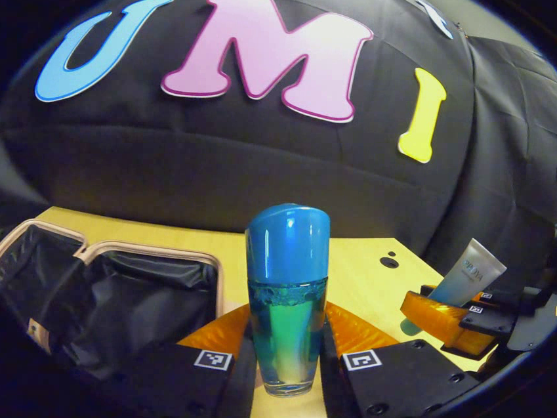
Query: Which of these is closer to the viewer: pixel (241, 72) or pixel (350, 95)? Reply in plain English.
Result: Of pixel (241, 72) and pixel (350, 95), the one in front from the camera's view is pixel (241, 72).
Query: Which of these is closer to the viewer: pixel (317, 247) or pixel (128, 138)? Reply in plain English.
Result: Of pixel (317, 247) and pixel (128, 138), the one in front from the camera's view is pixel (317, 247).
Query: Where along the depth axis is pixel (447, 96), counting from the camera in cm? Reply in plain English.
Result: Seen from the camera, pixel (447, 96) lies at a depth of 38.6cm.
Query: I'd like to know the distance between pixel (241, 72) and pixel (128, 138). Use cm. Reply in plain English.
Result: The 3D distance between pixel (241, 72) and pixel (128, 138) comes to 24.2cm.
